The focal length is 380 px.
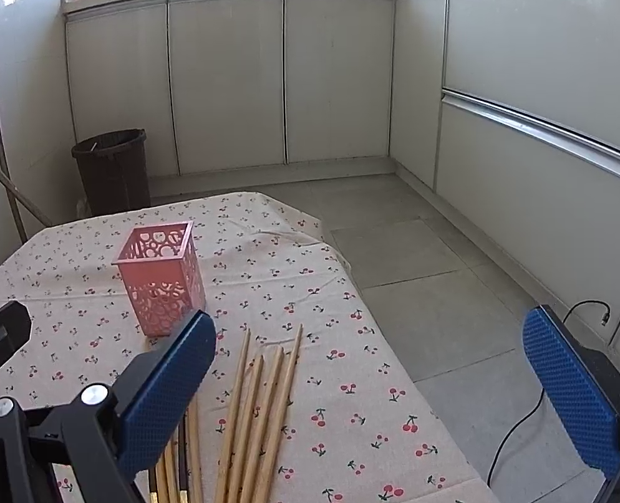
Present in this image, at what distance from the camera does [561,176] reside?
1.936 ft

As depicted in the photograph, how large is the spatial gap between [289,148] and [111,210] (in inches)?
26.57

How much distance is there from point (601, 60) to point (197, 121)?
3.980ft

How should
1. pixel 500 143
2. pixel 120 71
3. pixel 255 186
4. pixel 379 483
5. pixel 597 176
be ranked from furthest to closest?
pixel 255 186, pixel 120 71, pixel 500 143, pixel 597 176, pixel 379 483

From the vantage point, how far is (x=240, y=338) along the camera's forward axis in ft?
1.310

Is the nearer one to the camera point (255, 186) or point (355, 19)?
point (355, 19)

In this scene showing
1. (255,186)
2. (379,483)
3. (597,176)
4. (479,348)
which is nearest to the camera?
(379,483)

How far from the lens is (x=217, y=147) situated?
1.327m

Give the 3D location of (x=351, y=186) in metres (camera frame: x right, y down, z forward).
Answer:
(0.155, -0.246, 1.427)

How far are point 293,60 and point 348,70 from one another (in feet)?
0.678

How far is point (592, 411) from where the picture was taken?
0.061 meters

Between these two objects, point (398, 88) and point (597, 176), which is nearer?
point (597, 176)

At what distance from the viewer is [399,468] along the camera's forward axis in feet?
0.845

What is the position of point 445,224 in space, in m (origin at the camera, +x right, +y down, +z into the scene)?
(0.421, -0.082, 1.145)

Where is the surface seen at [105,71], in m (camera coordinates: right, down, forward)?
(-0.740, -0.587, 1.101)

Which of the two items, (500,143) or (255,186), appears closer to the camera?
(500,143)

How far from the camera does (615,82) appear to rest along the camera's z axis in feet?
1.355

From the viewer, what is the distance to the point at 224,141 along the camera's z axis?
1321 mm

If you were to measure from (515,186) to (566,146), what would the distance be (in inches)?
7.33

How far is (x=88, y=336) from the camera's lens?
0.396 m

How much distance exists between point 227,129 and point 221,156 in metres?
0.103

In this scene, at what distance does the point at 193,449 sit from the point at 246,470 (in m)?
0.049

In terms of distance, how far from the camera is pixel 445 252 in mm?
1003
